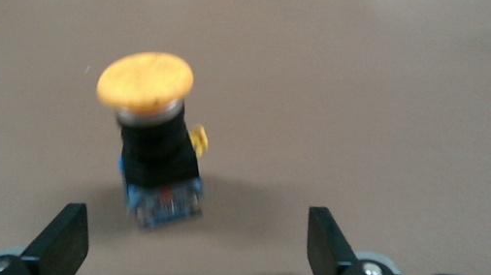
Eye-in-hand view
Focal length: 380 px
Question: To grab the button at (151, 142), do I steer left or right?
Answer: left

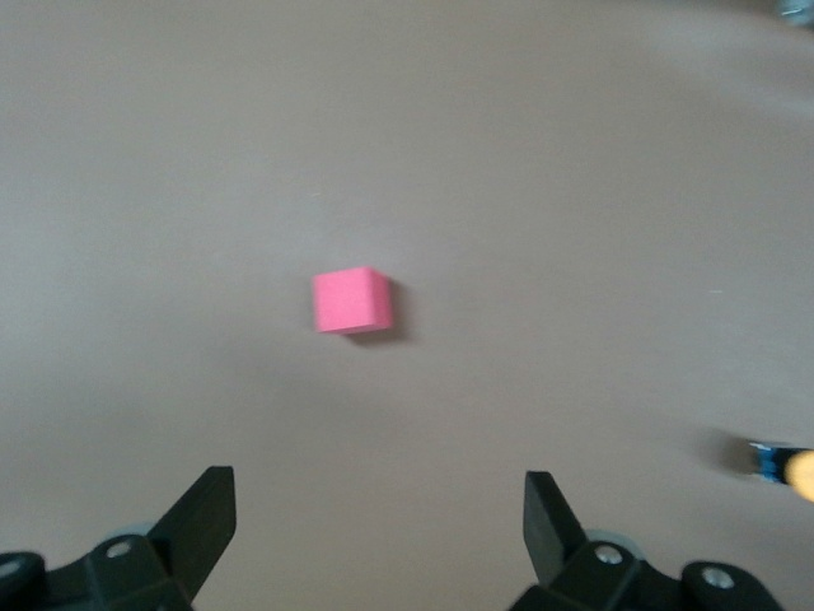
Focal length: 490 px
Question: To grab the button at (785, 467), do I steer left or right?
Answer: right

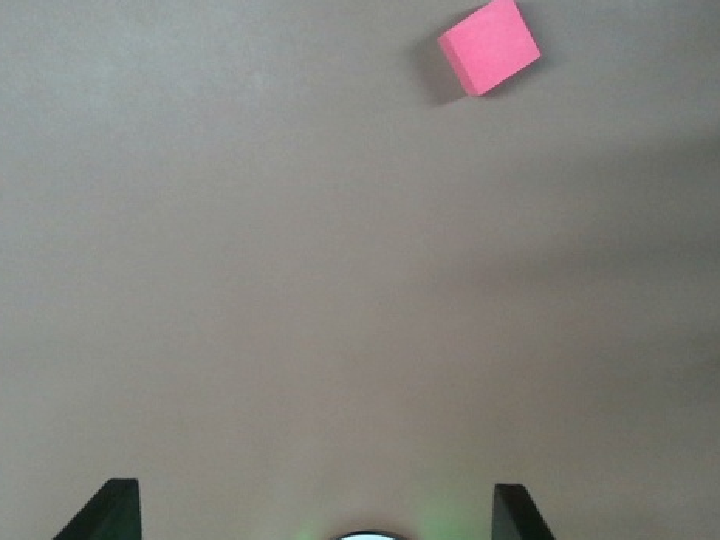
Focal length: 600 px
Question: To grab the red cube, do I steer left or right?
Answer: right

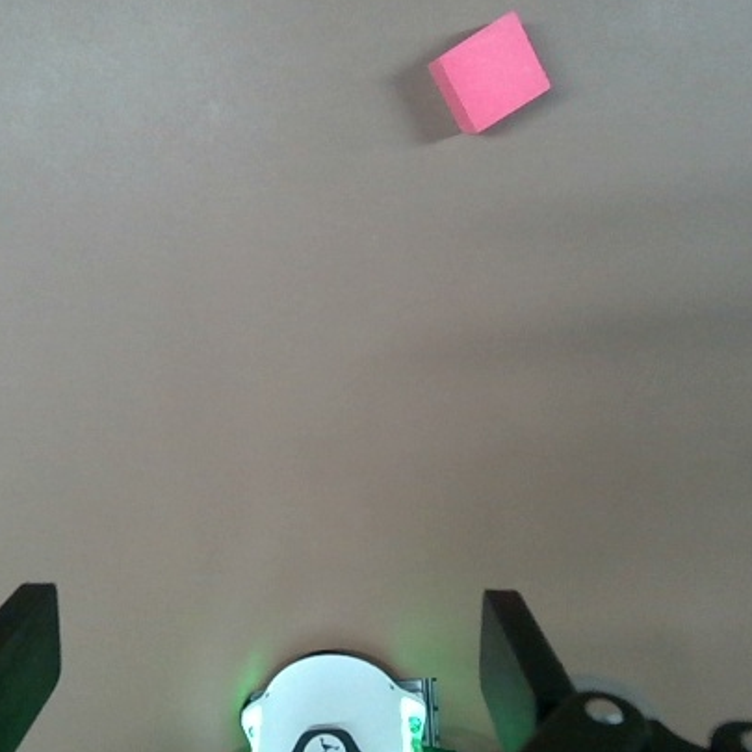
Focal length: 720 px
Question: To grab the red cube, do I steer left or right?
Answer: right

